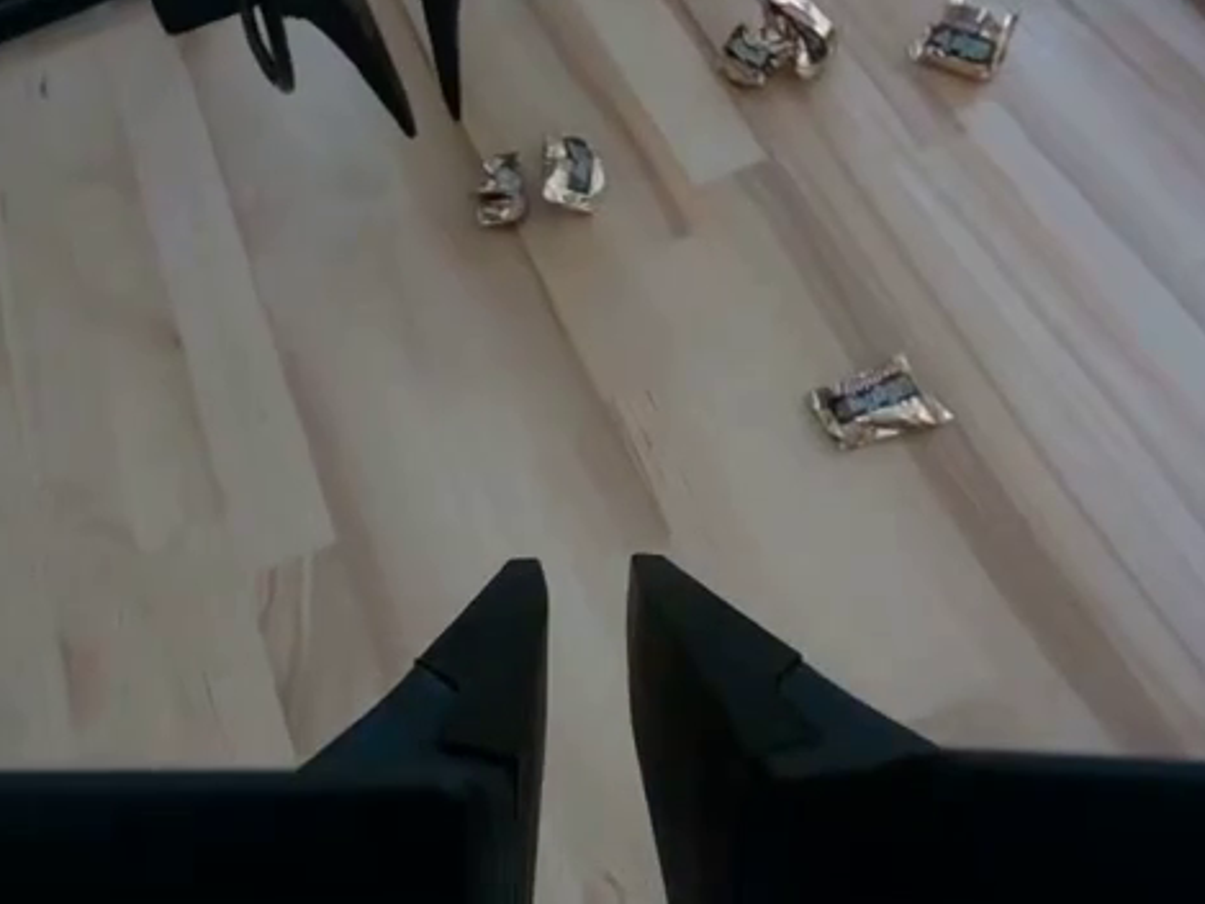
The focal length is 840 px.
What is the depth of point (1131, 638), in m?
0.33
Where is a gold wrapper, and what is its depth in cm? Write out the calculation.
Location: (877, 407)
Endpoints: (825, 430), (920, 390)
Span in pixels = √((920 - 825)² + (430 - 390)²) = 103 px
Physical span ≈ 4.5 cm
Depth = focal length × physical span / span in pixels = 840 × 4.5 / 103 = 36.7 cm
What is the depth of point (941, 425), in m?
0.37
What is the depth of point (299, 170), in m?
0.47
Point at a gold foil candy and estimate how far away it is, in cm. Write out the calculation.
Location: (962, 44)
Endpoints: (932, 26), (1005, 51)
Span in pixels = √((1005 - 932)² + (51 - 26)²) = 77 px
Physical span ≈ 3.8 cm
Depth = focal length × physical span / span in pixels = 840 × 3.8 / 77 = 41.5 cm
